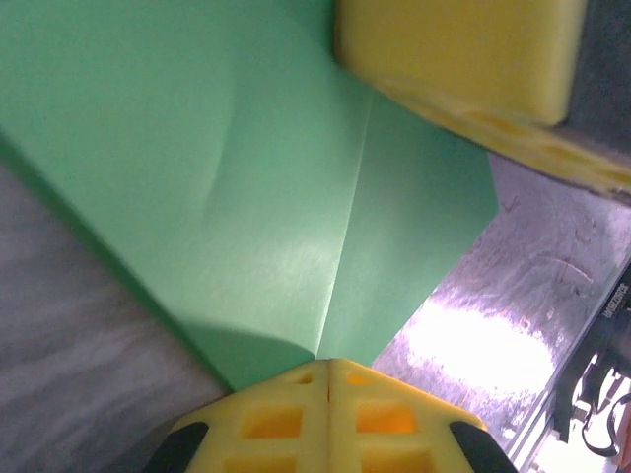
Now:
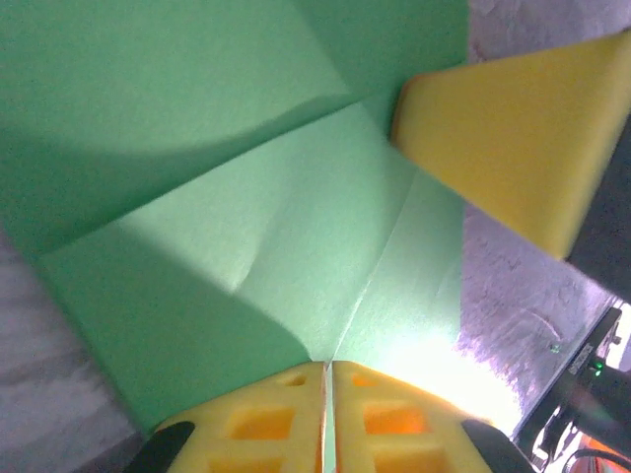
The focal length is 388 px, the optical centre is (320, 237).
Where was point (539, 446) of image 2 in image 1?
[579, 398]
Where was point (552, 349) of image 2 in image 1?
[579, 293]
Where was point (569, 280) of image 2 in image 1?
[586, 217]
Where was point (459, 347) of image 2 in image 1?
[458, 305]
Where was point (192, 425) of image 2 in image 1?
on the gripper
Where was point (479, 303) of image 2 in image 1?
[473, 253]
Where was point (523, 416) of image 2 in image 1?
[556, 368]
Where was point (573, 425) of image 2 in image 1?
[615, 371]
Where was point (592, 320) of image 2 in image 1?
[623, 258]
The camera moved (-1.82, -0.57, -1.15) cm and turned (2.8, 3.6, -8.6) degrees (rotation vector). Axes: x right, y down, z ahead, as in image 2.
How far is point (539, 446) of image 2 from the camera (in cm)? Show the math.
Same point in image 1: (579, 398)
Lens distortion: small
Without the rotation = (579, 398) rotated by (-2.8, -3.6, 8.6) degrees = (523, 449)
Shift in x = 523 − 539 = -16 px
Pixels from centre = 523 − 320 = 203 px
Depth = (focal length × move right − pixels from centre × move ahead) / shift = (388 × (-1.82) − 203 × (-1.15)) / (-16) = (-706.16 − (-233.45)) / (-16) = -472.71 / (-16) = 29.5 cm
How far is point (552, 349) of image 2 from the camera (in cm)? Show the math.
Same point in image 1: (579, 293)
Lens distortion: small
Without the rotation = (579, 293) rotated by (-2.8, -3.6, 8.6) degrees = (535, 345)
Shift in x = 535 − 552 = -17 px
Pixels from centre = 535 − 320 = 215 px
Depth = (focal length × move right − pixels from centre × move ahead) / shift = (388 × (-1.82) − 215 × (-1.15)) / (-17) = (-706.16 − (-247.25)) / (-17) = -458.91 / (-17) = 27.0 cm
